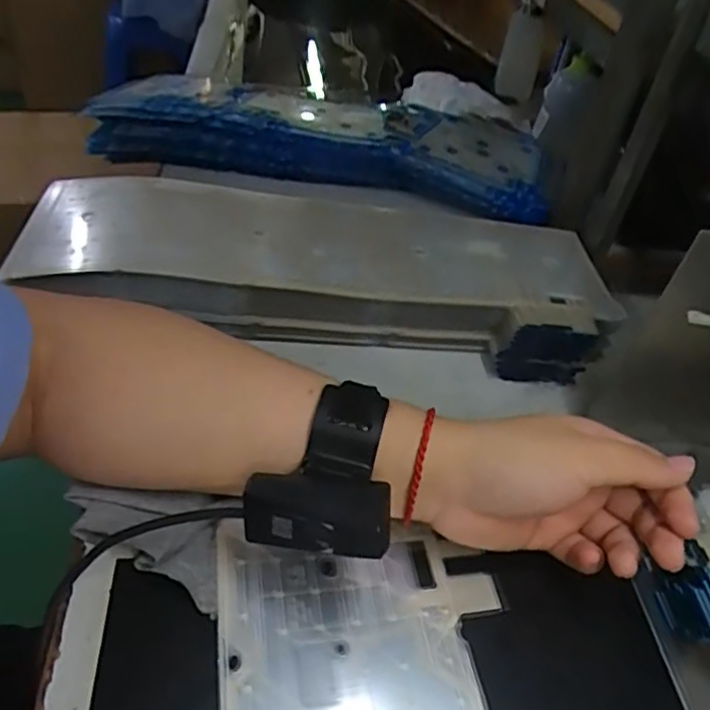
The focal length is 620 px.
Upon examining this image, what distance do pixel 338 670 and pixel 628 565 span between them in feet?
0.493

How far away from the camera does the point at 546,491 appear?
0.977ft

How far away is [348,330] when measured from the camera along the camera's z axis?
0.462 metres

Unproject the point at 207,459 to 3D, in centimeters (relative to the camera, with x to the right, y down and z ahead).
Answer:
(-7.7, 5.4, 31.8)

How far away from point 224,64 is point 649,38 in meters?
0.573

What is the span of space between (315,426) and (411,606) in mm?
110

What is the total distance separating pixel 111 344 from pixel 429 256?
0.264 meters

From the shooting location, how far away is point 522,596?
2.004 ft

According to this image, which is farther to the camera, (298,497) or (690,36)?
(690,36)

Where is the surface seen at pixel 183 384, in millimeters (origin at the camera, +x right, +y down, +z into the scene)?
(-87, 15, 312)

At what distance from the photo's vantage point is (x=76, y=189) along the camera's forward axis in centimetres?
47.4

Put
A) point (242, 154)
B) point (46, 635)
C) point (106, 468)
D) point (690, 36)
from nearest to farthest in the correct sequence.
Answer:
point (46, 635) < point (106, 468) < point (690, 36) < point (242, 154)

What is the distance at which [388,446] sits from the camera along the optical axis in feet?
1.047

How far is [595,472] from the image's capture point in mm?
294

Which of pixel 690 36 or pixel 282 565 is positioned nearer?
pixel 282 565

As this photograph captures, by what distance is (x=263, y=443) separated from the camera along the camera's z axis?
1.041 feet

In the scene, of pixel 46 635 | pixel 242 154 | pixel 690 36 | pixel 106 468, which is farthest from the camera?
pixel 242 154

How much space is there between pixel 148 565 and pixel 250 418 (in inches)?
3.58

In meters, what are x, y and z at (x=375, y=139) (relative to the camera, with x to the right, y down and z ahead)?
(0.021, -0.222, 0.636)

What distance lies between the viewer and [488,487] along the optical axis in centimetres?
30.1

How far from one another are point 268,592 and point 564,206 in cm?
44.4

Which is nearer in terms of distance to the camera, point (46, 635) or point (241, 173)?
point (46, 635)

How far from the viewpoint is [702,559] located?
0.329m
